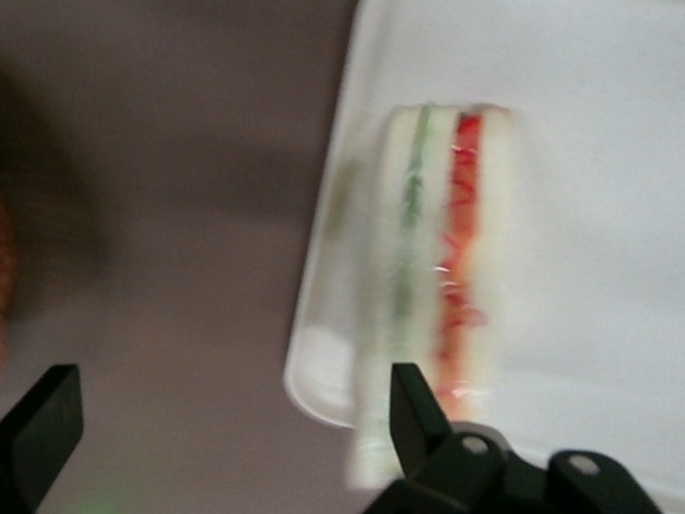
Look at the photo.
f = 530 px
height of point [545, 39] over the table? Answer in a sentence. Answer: It's 0.000 meters up.
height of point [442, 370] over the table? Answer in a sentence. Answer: Its height is 0.083 meters.
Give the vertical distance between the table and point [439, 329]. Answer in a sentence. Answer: It's 0.073 meters up.
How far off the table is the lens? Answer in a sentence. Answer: It's 0.232 meters up.
